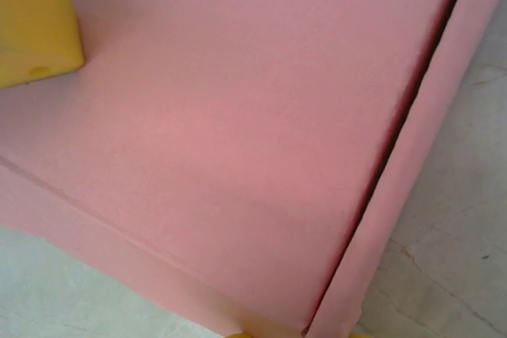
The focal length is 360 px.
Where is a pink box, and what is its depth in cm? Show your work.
Location: (218, 163)
Opposite edges: (84, 47), (409, 191)
Size in the image = sqrt((409 - 84)^2 + (191 - 47)^2) = 355 px
Actual size: about 8.0 cm
Depth = focal length * actual size / size in the image = 360 * 8.0 / 355 = 8.1 cm
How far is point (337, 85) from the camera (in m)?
0.073
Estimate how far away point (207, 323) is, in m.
0.111
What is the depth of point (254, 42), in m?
0.077
